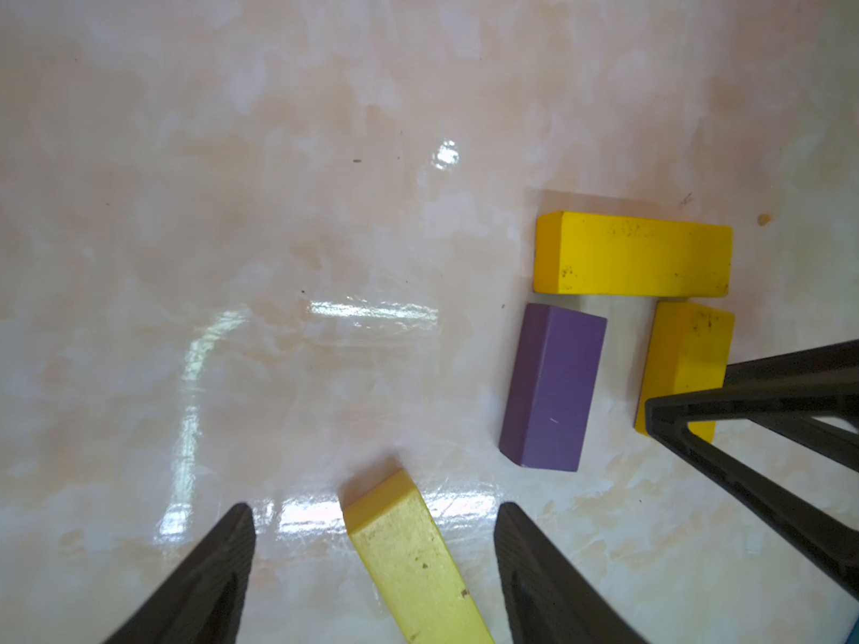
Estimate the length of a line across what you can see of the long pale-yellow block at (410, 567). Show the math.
Actual span ≈ 2.8 cm
Opposite edges: (376, 585), (447, 549)
Span in pixels = sqrt((447 - 376)^2 + (585 - 549)^2) = 80 px
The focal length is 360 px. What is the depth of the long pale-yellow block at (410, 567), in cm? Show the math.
Distance = focal length * actual span / span in pixels = 360 * 2.8 / 80 = 12.6 cm
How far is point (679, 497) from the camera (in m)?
0.182
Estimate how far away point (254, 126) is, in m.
0.120
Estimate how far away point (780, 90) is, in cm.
17.9
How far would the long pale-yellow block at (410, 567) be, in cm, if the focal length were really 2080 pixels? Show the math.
Distance = focal length * actual span / span in pixels = 2080 * 2.8 / 80 = 72.8 cm
